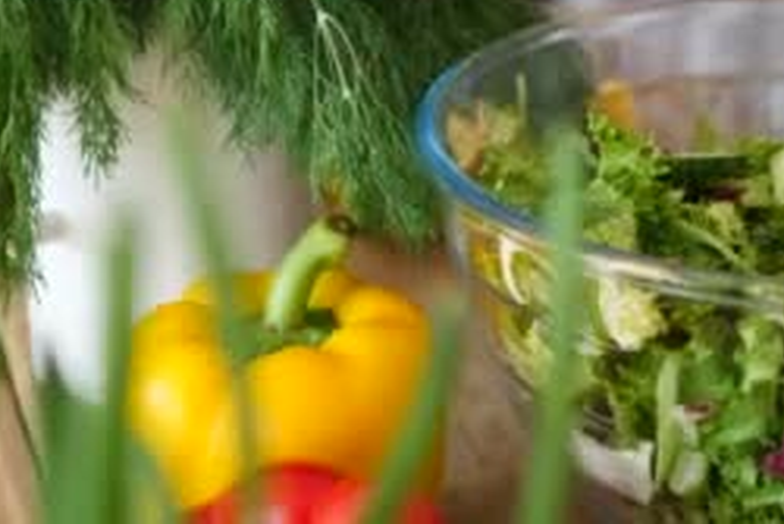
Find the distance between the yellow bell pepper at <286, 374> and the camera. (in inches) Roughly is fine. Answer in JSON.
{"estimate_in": 34}

